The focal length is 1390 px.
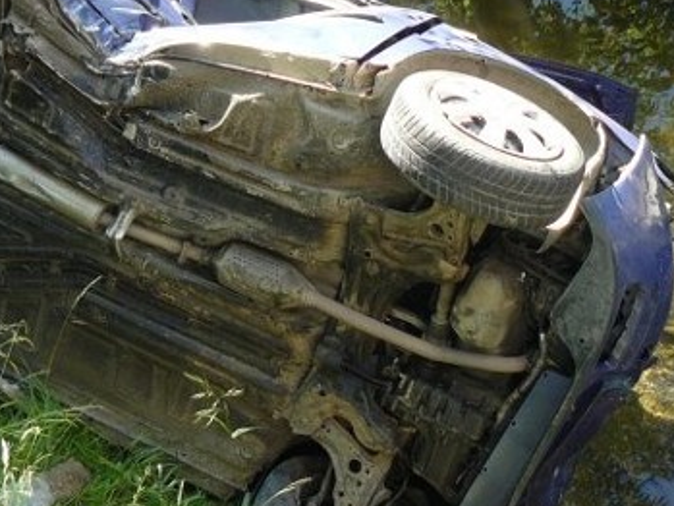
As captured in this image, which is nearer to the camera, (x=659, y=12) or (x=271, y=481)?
(x=271, y=481)

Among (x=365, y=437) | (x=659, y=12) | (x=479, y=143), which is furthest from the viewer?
(x=659, y=12)

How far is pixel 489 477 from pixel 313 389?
1.82 feet

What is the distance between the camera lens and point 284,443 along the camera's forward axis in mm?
4159

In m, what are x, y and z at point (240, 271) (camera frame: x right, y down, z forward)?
(-0.27, 0.05, 3.81)

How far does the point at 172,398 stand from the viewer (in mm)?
4138

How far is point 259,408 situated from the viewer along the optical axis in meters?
4.10

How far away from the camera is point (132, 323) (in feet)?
13.3

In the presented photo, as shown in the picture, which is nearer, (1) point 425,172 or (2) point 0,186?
(1) point 425,172

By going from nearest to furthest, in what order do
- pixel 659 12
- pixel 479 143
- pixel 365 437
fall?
pixel 479 143
pixel 365 437
pixel 659 12

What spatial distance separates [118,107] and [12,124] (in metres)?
0.39

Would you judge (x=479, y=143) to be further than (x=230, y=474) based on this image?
No

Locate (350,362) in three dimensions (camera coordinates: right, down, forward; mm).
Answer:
(38, 314, 4030)

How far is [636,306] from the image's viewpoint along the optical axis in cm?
368

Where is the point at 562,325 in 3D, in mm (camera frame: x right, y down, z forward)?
(599, 191, 3730)

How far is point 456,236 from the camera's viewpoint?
3735 mm

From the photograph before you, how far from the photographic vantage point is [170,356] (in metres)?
4.06

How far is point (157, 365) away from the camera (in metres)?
4.11

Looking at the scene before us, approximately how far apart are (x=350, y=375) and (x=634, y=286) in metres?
0.87

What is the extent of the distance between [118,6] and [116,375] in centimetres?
110

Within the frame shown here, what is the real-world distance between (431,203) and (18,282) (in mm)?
1325

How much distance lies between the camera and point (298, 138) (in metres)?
3.73

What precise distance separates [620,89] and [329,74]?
149 cm
